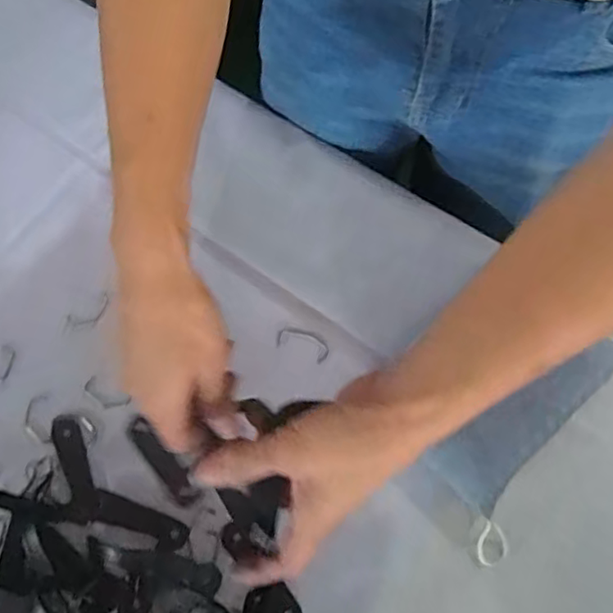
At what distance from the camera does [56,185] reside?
523 millimetres

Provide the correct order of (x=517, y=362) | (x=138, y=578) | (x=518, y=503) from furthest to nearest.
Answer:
(x=518, y=503) > (x=138, y=578) > (x=517, y=362)

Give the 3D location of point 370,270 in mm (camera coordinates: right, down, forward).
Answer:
(50, -32, 525)

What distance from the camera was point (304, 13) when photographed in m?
0.44

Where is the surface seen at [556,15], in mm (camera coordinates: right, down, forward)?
(141, -167, 365)

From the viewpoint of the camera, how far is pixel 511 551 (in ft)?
1.51

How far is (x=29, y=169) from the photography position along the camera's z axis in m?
0.53

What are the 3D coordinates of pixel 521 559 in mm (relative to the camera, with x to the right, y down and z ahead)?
(140, 166, 458)

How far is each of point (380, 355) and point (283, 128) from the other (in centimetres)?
21.4

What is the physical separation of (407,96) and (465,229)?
13.1cm

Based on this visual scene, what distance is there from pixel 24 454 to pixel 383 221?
339 millimetres

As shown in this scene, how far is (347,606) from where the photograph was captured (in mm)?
438

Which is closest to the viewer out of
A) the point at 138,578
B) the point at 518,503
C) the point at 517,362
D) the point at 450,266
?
the point at 517,362

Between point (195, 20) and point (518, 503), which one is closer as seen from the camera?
point (195, 20)

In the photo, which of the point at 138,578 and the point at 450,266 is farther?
the point at 450,266

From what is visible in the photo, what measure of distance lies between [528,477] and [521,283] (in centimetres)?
23.2

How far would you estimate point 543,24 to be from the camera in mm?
371

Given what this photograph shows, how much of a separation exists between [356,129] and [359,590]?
0.35 metres

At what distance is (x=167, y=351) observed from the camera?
0.31m

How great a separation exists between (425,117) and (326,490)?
28.9cm

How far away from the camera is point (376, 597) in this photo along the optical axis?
0.44 m

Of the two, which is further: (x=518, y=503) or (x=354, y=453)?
(x=518, y=503)

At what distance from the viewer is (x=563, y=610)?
44.8 cm
